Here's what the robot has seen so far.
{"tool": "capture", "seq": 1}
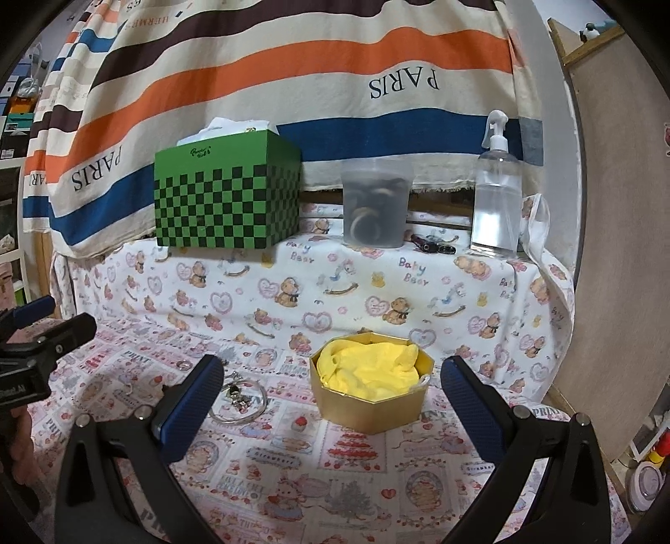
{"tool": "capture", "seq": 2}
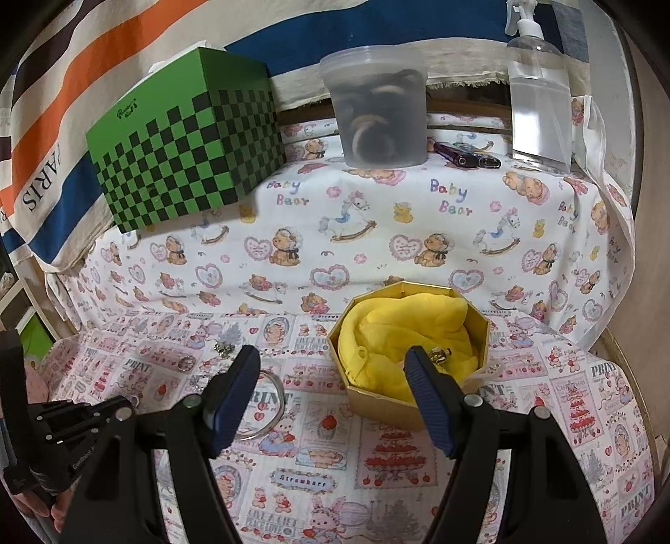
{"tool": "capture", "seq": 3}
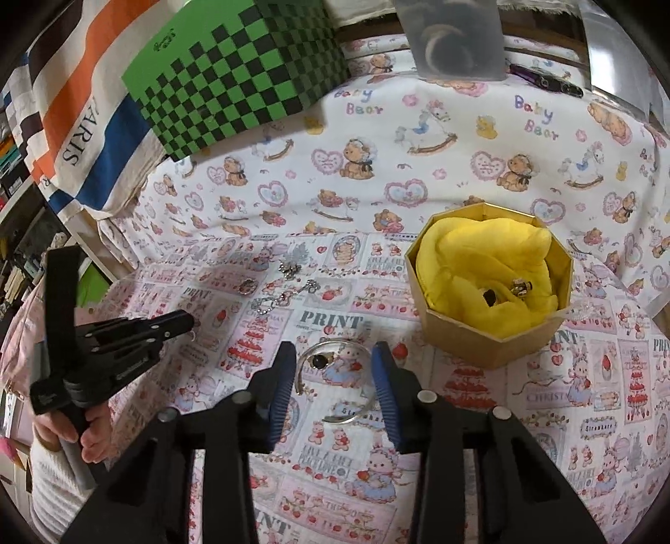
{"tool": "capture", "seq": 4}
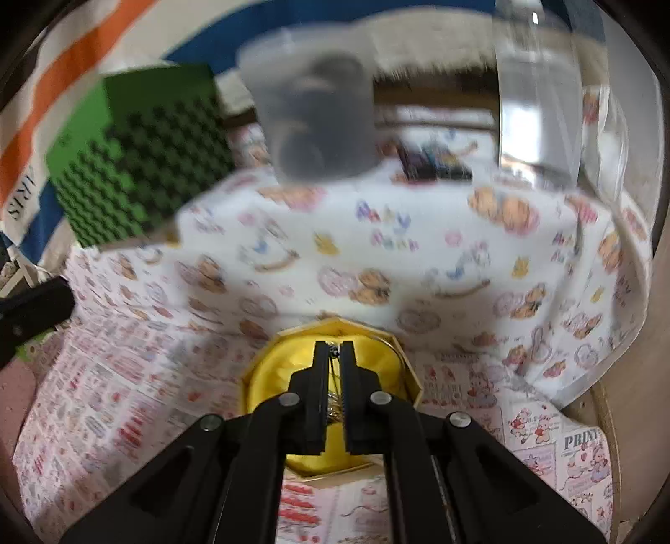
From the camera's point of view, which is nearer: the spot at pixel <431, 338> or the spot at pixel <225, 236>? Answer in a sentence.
The spot at pixel <225, 236> is nearer the lens.
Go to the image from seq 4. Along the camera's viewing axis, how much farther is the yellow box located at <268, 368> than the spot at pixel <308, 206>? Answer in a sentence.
Depth difference is 2.9 cm.
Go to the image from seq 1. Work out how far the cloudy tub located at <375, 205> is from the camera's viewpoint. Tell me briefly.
About 28.0 cm.
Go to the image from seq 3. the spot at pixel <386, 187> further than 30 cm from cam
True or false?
False.
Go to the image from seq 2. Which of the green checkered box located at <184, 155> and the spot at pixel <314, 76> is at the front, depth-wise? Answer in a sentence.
The nearer one is the green checkered box located at <184, 155>.
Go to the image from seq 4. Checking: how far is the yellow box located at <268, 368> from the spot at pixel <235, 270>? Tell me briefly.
Looks like 7.9 cm.
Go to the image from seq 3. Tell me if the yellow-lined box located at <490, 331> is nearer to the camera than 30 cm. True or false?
True.
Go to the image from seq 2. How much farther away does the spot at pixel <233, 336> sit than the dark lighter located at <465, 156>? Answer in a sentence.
The spot at pixel <233, 336> sits 8.7 cm further back.
